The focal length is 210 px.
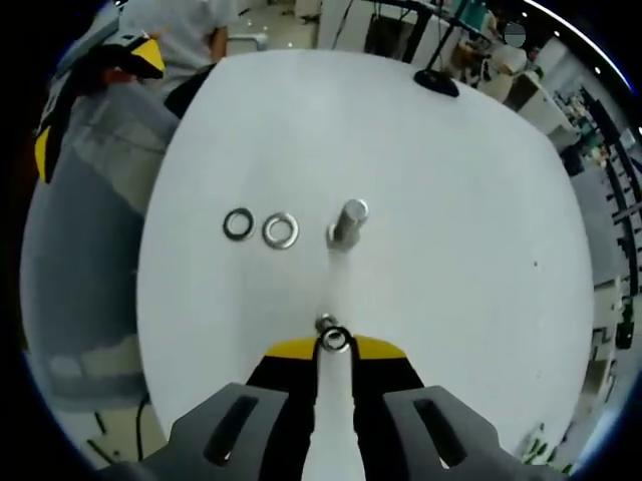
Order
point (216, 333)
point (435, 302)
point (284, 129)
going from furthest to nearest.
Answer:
point (284, 129), point (435, 302), point (216, 333)

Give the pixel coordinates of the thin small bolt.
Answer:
[326,323]

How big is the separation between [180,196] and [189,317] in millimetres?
136

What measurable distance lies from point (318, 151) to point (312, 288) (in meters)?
0.15

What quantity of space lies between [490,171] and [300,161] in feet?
0.99

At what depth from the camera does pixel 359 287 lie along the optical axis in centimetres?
19.3

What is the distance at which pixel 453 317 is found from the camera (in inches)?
7.63

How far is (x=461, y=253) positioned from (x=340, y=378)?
190 mm

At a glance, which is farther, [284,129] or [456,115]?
[456,115]

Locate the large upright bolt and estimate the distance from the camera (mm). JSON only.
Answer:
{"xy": [348, 225], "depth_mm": 151}

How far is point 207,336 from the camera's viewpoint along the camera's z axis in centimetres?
16.7

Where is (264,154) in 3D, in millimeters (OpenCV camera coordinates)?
(-73, -103, 221)

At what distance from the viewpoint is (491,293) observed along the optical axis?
20.6 centimetres

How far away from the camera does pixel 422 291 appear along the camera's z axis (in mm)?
198

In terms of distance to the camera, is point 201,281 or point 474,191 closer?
point 201,281

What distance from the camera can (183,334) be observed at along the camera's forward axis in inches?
6.43

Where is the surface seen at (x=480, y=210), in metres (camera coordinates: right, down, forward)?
(0.211, -0.046, 0.235)

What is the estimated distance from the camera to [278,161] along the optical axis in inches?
8.67

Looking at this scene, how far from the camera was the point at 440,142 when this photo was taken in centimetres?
25.8
